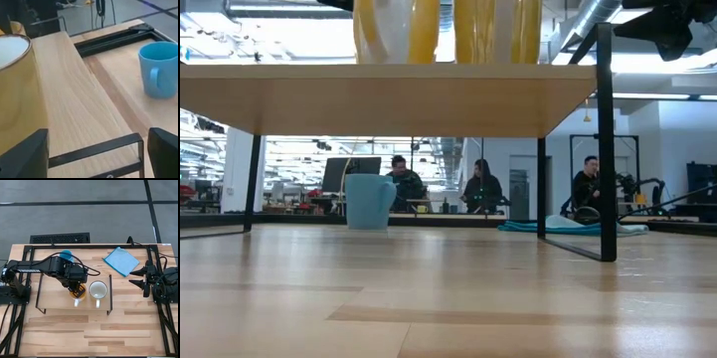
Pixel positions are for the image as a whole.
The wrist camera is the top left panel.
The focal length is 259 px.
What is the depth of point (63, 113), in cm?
34.0
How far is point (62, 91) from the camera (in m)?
0.382
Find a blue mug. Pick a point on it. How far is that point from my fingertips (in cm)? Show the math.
Where the fingertips would meet: at (98, 136), depth ≈ 10.9 cm
Blue mug: at (161, 68), depth ≈ 50.4 cm
Ahead = object depth - fingertip depth = 50.4 - 10.9 = 39.5 cm
Right of the fingertips ≈ 16.1 cm
Down from the fingertips ≈ -6.5 cm
Distance = √(ahead² + right² + down²) = √(39.5² + 16.1² + (-6.5)²) = 43.1 cm
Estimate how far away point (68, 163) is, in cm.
24.9
